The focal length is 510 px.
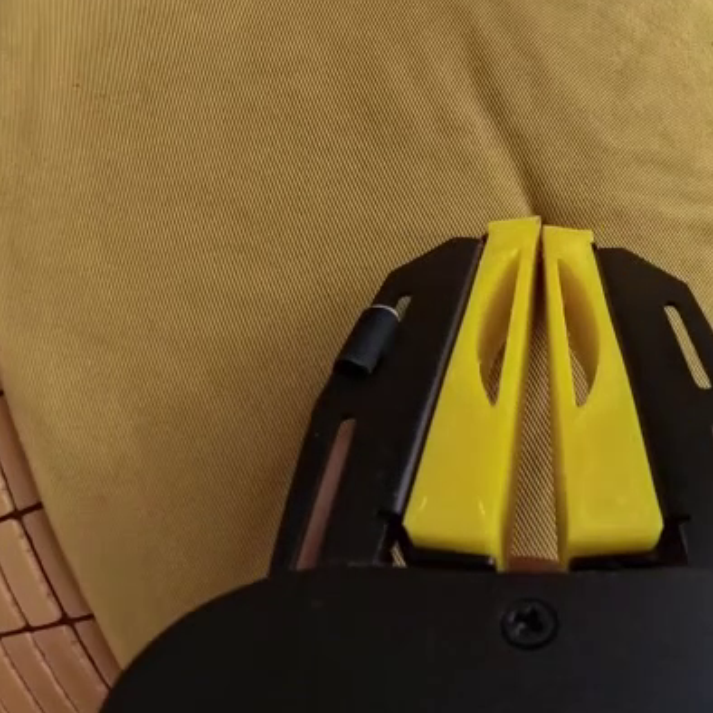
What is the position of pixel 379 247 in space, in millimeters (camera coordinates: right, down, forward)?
(6, -33, 158)

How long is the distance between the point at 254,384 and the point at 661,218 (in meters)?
0.145

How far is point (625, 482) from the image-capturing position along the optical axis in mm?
65

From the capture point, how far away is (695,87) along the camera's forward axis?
152 millimetres

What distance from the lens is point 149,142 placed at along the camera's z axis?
0.166 m

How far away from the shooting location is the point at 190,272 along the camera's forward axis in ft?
0.528

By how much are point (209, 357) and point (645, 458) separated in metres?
0.127

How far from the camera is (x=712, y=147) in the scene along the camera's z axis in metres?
0.149

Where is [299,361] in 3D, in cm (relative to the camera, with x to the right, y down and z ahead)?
(-1.7, 0.2, 15.8)

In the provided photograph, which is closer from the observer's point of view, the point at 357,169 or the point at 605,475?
the point at 605,475

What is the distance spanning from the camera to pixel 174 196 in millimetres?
163

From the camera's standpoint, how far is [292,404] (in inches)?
6.19

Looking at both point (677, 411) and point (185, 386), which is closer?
point (677, 411)

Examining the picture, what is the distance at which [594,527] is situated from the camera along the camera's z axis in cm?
6.3

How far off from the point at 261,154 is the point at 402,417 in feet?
0.383

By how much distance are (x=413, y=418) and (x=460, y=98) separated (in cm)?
12.8

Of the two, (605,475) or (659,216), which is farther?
(659,216)

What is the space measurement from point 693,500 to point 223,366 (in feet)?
0.430

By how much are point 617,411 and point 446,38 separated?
0.154 metres

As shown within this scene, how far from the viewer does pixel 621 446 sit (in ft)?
0.225

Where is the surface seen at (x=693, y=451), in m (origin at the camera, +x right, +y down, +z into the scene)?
(0.047, 0.017, 0.064)
